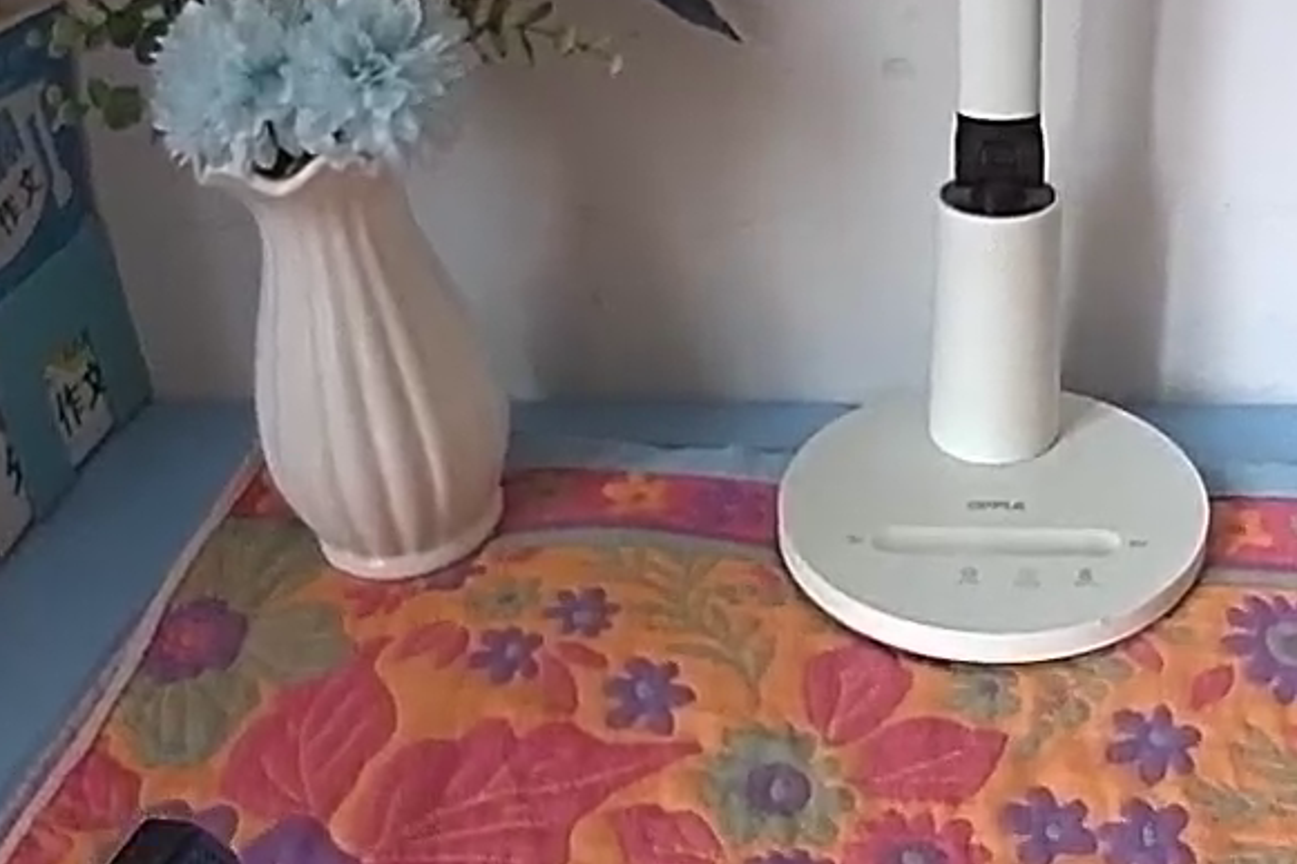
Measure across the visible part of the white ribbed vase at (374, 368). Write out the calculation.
True size ≈ 8.3 cm
Edges: (255, 388), (482, 351)
Size in the image = √((482 − 255)² + (388 − 351)²) = 230 px
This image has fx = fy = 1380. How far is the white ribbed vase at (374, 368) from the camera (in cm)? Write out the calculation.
Depth = focal length × true size / size in the image = 1380 × 8.3 / 230 = 49.8 cm
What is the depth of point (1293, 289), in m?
0.565
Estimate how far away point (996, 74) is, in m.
0.449
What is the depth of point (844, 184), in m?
0.564
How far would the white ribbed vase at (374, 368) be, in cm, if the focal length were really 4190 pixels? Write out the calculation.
Depth = focal length × true size / size in the image = 4190 × 8.3 / 230 = 151.2 cm
